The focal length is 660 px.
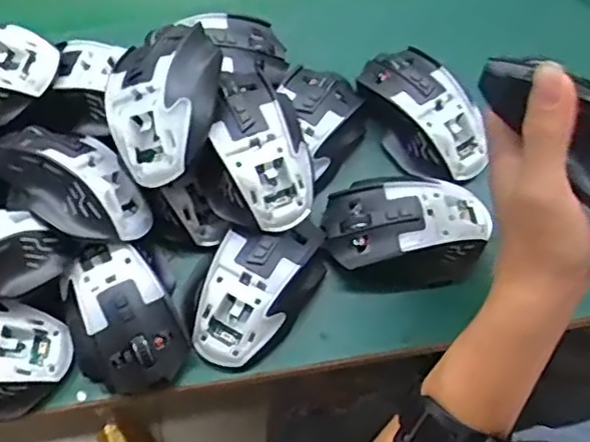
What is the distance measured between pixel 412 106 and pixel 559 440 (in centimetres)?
30.5

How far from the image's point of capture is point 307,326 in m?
0.45

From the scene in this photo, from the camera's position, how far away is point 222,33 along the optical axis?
0.50 m

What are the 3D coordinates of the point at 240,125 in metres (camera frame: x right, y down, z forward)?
(-0.035, -0.061, 0.420)

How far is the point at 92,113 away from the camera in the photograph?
0.46 metres

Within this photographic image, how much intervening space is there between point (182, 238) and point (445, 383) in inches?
7.85

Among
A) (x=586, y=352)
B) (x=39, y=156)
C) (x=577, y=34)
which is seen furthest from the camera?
(x=577, y=34)

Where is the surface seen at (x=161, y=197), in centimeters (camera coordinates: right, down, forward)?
(-9.0, -1.6, 44.1)

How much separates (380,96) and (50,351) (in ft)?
0.97

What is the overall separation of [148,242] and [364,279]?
154mm

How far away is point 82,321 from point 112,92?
0.15m

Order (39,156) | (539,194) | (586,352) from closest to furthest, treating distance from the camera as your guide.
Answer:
(539,194), (39,156), (586,352)

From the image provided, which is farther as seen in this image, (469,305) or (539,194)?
(469,305)

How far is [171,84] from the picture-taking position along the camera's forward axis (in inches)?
16.40

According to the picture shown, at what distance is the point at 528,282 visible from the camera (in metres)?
0.34

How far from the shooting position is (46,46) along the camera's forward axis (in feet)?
1.47

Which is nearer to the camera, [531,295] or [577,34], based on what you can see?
[531,295]

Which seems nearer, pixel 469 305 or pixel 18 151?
pixel 18 151

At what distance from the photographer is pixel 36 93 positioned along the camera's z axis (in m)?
0.44

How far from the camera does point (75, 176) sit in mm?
408

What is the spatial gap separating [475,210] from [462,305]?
7.2 cm

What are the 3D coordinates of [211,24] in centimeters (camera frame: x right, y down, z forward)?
(-6.5, -15.3, 50.7)

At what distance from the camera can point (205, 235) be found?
45.6 centimetres
